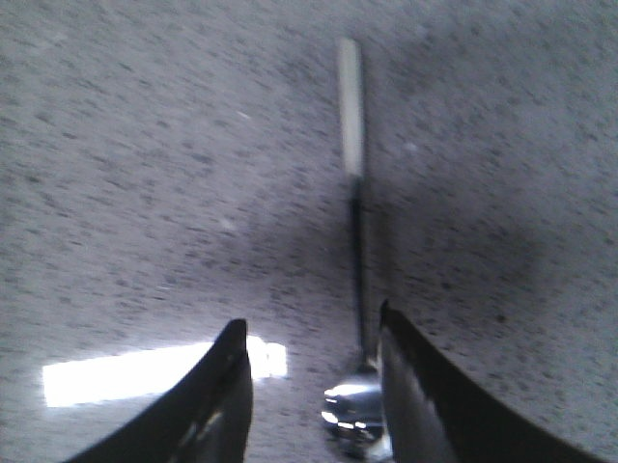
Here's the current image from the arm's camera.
### Quick one: is the spoon leftward of the tool tip? Yes or no?
No

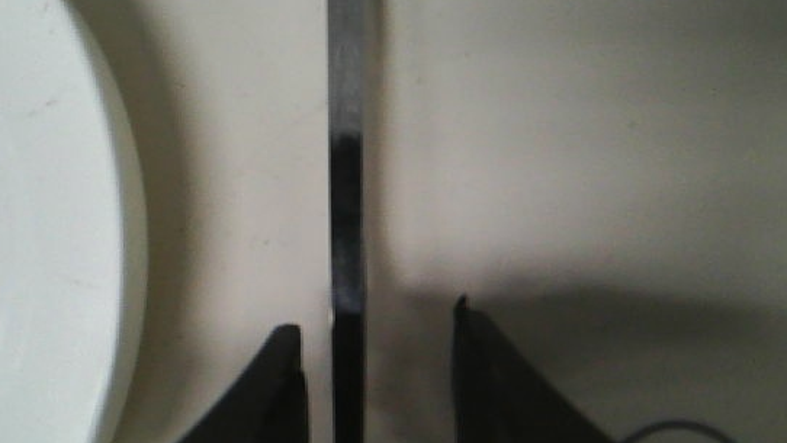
### Quick one: is the white plate at (28, 233) leftward of the tool tip? Yes or no?
Yes

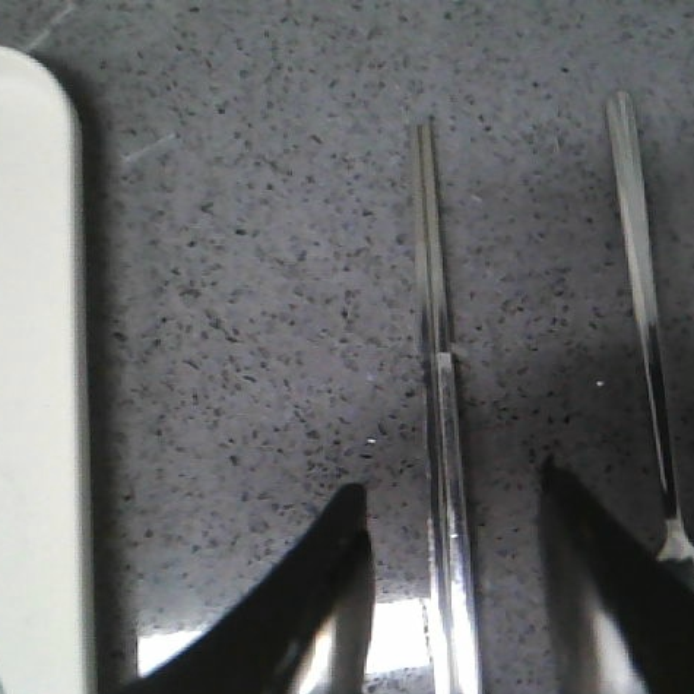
### Quick one: is the spoon leftward of the tool tip? Yes or no?
No

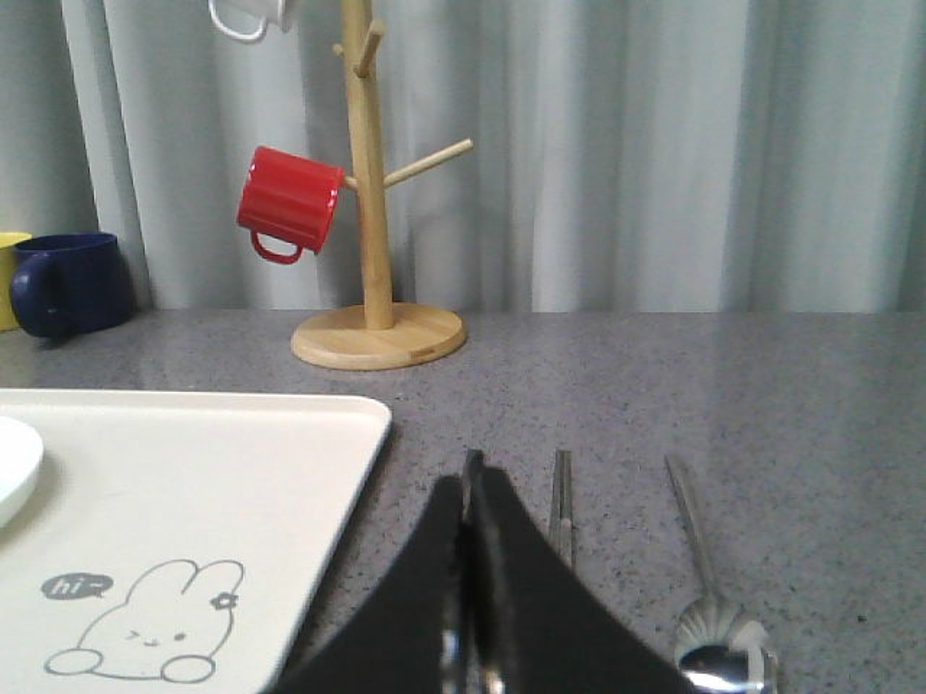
### Quick one: is the spoon leftward of the tool tip? Yes or no?
No

